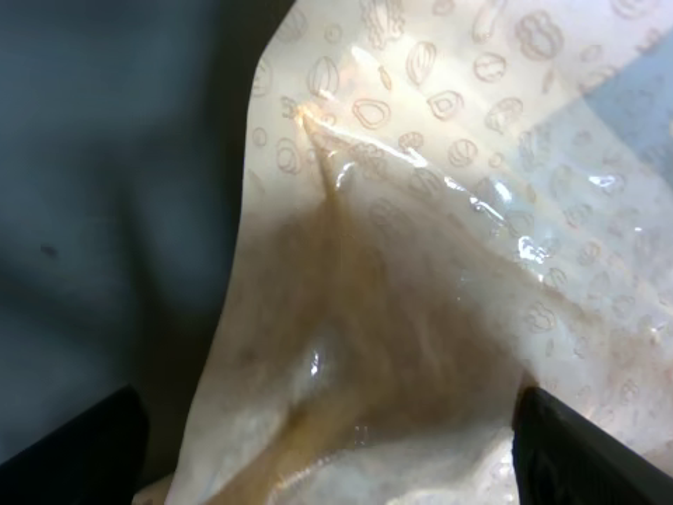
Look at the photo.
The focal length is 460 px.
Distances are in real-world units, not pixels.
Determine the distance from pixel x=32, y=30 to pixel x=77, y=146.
2.0 cm.
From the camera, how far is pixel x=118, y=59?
7.9 cm.
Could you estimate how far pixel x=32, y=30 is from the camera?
7.5 cm.
